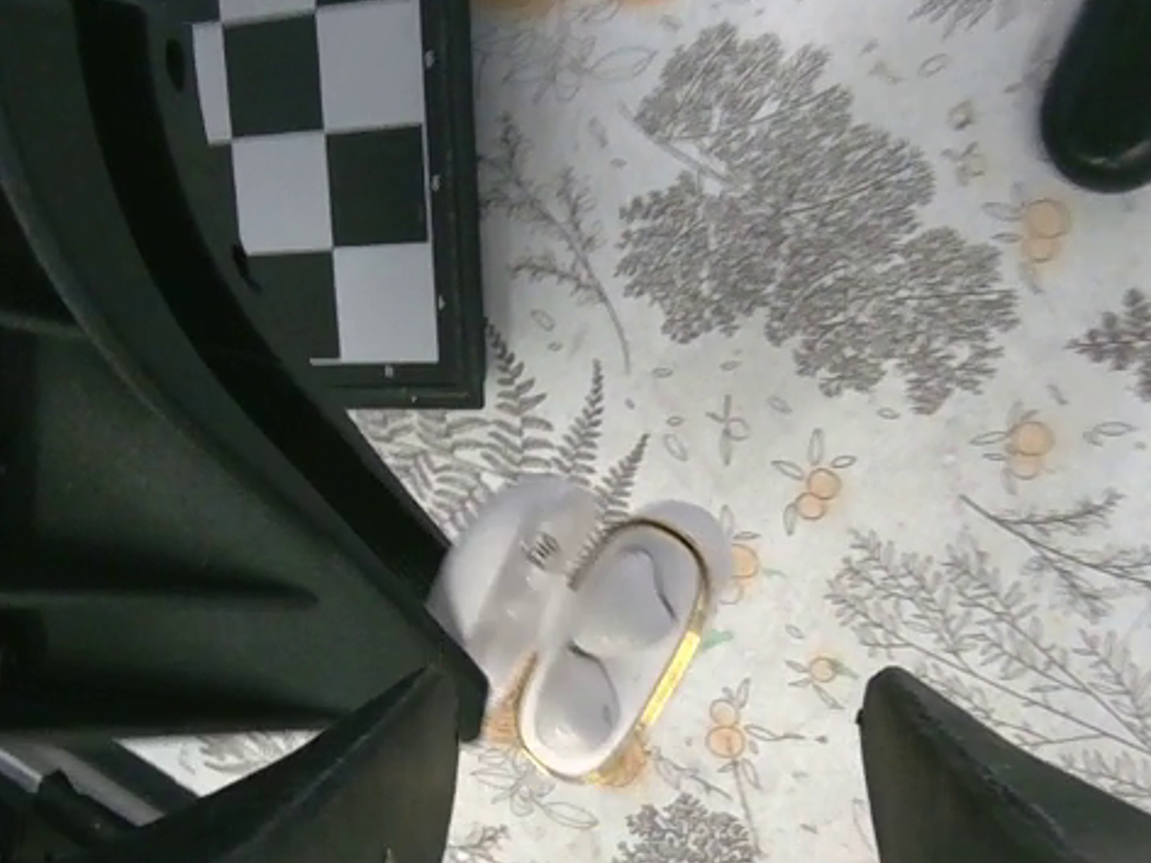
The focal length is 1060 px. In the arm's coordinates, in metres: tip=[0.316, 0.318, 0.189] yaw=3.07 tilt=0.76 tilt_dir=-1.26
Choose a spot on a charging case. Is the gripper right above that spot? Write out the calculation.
Charging case: at (571, 600)
Where the gripper would land: (865, 518)
Error right in the image ≈ -0.025 m
Error up in the image ≈ 0.006 m, ignoring height (the point only appears below the landing spot because of the viewpoint)
Image right, in the arm's axes = (cos(yaw), sin(yaw)) = (cos(3.07), sin(3.07)) = (-0.997, 0.072)
Image up, in the arm's axes = (-sin(yaw), cos(yaw)) = (-0.072, -0.997)
Move = error right × image right + error up × image up = -0.025 × (-0.997, 0.072) + 0.006 × (-0.072, -0.997) = (0.024, -0.008) m
New position = tip + move = (0.316, 0.318) + (0.024, -0.008) = (0.340, 0.310) m
Length of the move = √(0.024² + (-0.008)²) = 0.025 m
Lined up (within 0.02 m)? 0.025 ≥ 0.02, so no
